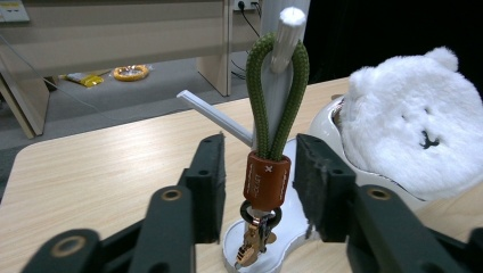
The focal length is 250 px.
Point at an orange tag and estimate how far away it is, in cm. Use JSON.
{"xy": [267, 172], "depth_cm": 13.1}
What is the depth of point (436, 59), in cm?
22.9
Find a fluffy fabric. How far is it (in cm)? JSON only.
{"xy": [411, 112], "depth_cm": 22.2}
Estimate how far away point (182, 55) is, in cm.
156.2
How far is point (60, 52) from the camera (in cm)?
126.0
